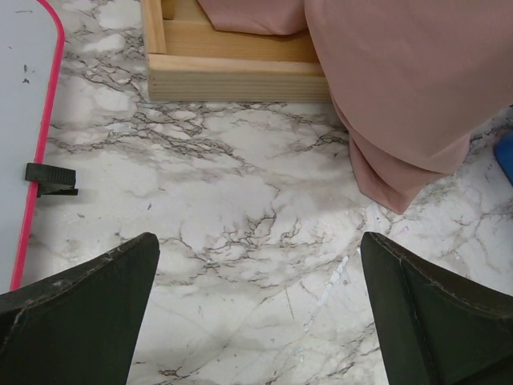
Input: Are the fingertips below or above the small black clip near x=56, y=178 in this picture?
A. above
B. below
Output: B
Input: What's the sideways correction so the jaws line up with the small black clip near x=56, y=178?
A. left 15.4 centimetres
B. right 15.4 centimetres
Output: A
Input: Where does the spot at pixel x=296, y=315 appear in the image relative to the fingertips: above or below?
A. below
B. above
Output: A
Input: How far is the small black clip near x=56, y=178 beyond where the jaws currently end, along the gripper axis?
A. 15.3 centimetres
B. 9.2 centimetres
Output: B
